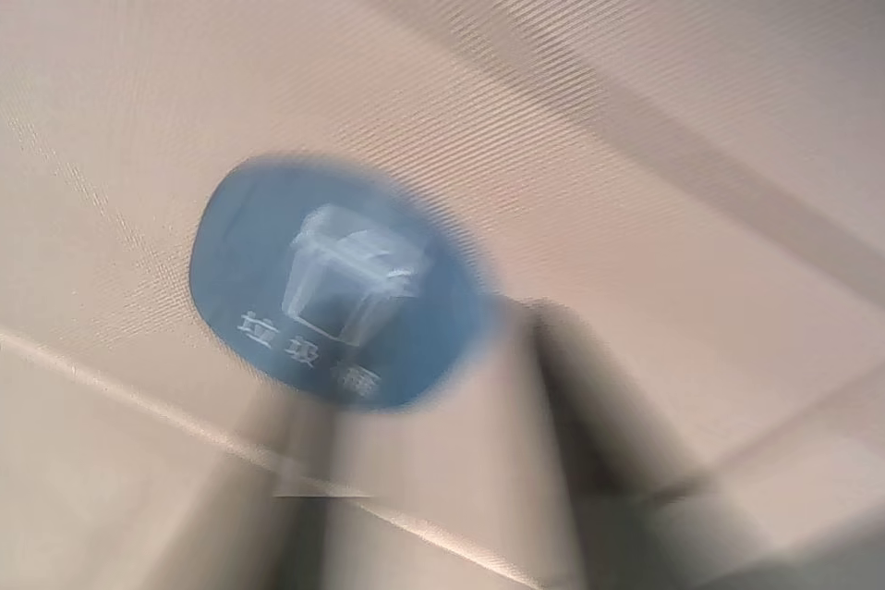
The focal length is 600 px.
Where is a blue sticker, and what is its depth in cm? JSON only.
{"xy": [341, 294], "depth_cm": 20.9}
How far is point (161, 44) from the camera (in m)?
0.164
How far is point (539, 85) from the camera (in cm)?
14.9
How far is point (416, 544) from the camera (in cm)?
29.6
